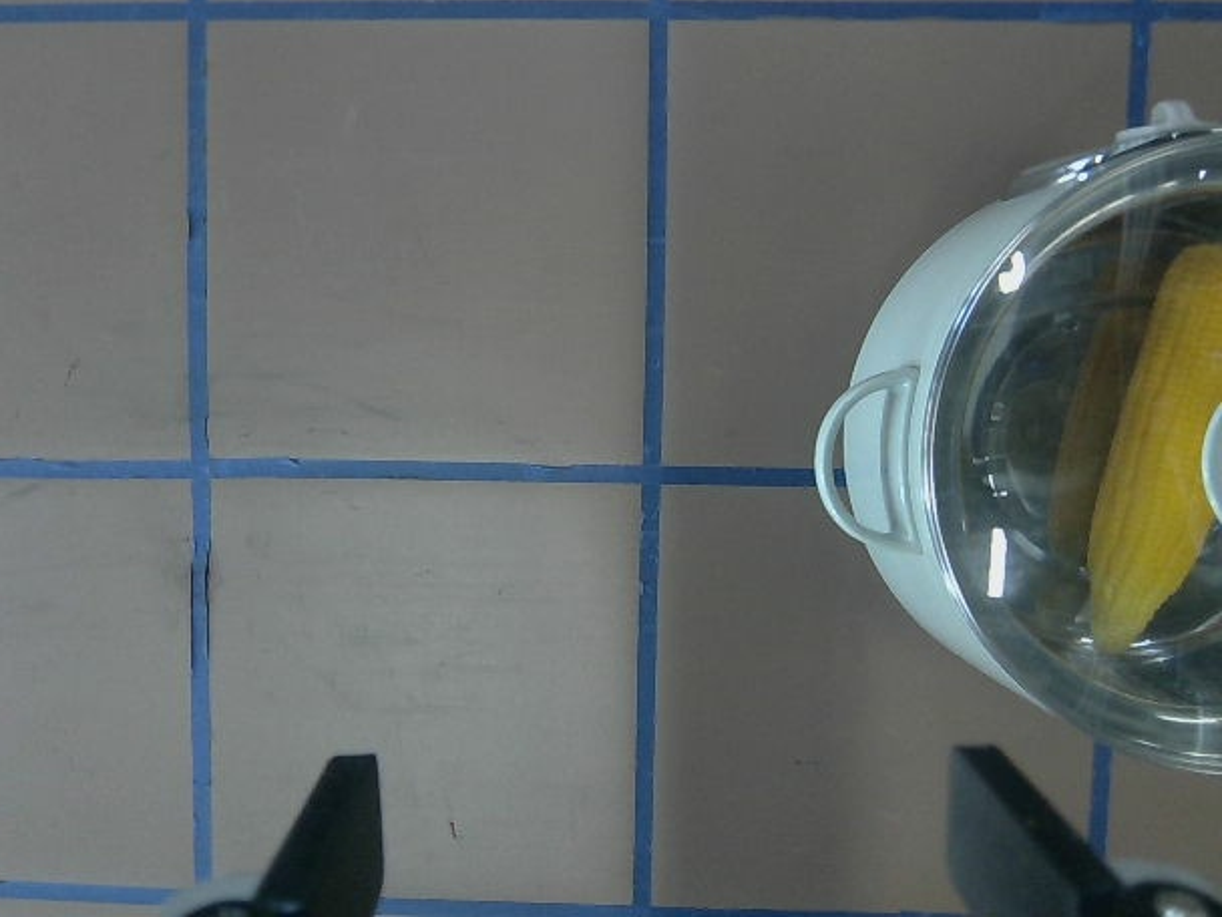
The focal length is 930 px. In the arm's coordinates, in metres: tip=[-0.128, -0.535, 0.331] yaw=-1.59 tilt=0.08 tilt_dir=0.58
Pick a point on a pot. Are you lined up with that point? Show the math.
Pot: at (951, 423)
Going straight down, the gripper lands at: (635, 520)
Error right in the image ~ 0.119 m
Error up in the image ~ 0.053 m
Image right, in the arm's axes = (cos(yaw), sin(yaw)) = (cos(-1.59), sin(-1.59)) = (-0.019, -1.000)
Image up, in the arm's axes = (-sin(yaw), cos(yaw)) = (1.000, -0.019)
Move = error right * image right + error up * image up = 0.119 * (-0.019, -1.000) + 0.053 * (1.000, -0.019) = (0.051, -0.120) m
New position = tip + move = (-0.128, -0.535) + (0.051, -0.120) = (-0.077, -0.655) m
Distance to move = sqrt(0.051**2 + (-0.120)**2) = 0.130 m
Lined up (within 0.02 m)? 0.130 >= 0.02, so no
